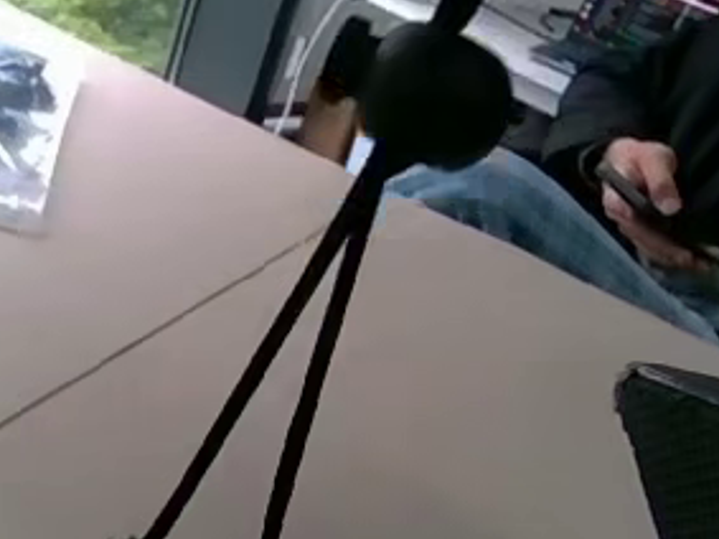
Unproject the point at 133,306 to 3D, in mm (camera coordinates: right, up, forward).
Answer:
(-98, -16, 431)

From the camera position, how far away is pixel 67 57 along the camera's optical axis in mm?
678

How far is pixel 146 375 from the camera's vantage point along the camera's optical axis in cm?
38.6

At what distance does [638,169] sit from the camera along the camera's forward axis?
1.026 m

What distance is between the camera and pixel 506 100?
5.00 inches

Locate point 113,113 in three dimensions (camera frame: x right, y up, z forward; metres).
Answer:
(-0.155, 0.099, 0.624)

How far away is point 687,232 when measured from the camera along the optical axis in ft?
3.383

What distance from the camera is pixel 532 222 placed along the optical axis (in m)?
0.760

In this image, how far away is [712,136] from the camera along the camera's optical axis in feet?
3.666

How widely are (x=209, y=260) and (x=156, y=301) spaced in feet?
0.194

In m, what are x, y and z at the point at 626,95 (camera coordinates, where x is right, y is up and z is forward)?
(0.298, 0.198, 1.227)

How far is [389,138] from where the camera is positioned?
12.7cm

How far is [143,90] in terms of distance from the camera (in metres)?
0.682
